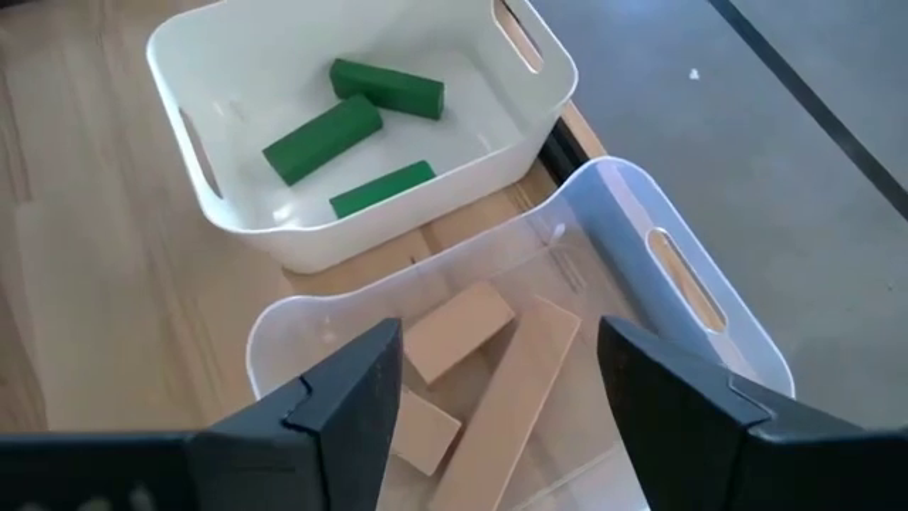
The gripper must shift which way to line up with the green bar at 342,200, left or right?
The answer is left.
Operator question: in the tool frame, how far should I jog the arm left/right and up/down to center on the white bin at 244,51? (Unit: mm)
Move 143 millimetres left and 75 millimetres up.
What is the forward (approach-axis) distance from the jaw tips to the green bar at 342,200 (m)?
0.171 metres along the approach axis.
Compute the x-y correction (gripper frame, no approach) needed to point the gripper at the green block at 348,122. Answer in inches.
Go 3.3 inches left and 1.3 inches up.
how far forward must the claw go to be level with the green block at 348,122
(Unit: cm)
Something like 21.6 centimetres.
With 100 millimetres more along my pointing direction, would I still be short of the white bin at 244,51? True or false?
true
